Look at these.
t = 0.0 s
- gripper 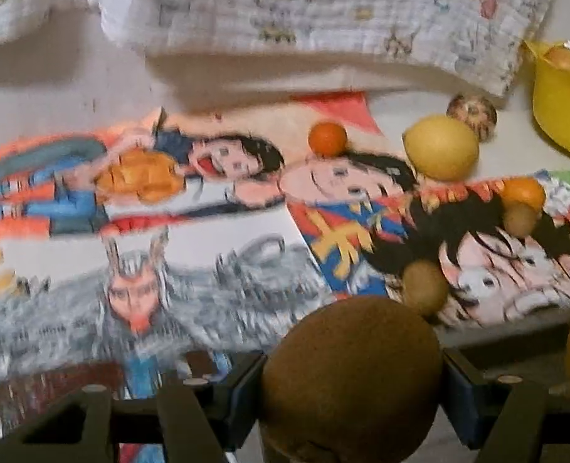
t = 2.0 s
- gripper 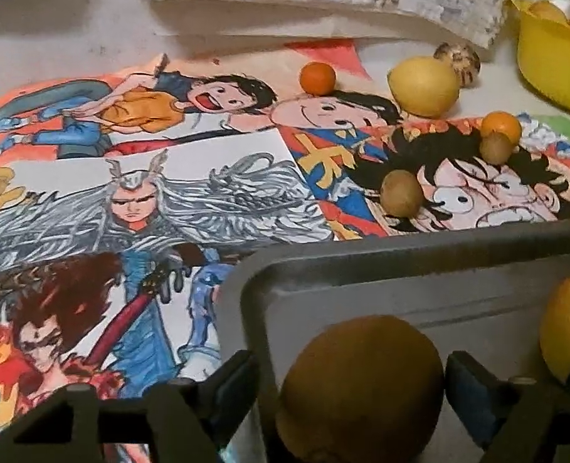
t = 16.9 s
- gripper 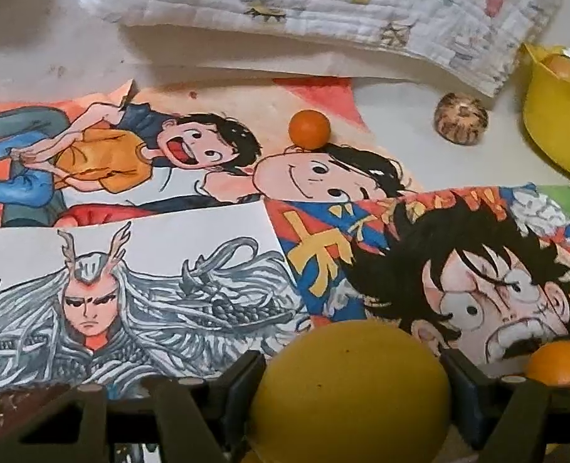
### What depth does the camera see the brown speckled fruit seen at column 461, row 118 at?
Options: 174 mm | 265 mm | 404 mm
404 mm

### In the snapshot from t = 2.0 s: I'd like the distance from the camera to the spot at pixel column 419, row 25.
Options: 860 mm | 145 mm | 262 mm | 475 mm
475 mm

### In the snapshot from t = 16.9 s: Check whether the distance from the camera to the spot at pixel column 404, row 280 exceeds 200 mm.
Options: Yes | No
Yes

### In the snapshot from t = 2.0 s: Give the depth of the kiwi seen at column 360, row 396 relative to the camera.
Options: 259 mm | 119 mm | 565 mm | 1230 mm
119 mm

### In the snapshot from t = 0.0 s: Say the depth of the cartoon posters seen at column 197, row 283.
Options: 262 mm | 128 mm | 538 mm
262 mm

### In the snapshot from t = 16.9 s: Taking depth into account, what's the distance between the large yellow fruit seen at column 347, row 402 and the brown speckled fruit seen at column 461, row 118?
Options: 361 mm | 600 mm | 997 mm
361 mm

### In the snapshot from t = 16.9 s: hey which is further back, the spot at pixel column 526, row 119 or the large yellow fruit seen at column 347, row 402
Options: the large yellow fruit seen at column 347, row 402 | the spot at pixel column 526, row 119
the spot at pixel column 526, row 119

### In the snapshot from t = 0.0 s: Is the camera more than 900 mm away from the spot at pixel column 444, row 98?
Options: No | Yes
No

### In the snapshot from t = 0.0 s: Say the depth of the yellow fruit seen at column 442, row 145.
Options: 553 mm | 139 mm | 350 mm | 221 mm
350 mm

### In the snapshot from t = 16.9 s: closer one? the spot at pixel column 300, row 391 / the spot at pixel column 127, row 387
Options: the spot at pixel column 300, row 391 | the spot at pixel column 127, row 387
the spot at pixel column 300, row 391

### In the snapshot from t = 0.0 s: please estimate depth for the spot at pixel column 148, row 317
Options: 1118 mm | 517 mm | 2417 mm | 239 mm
239 mm

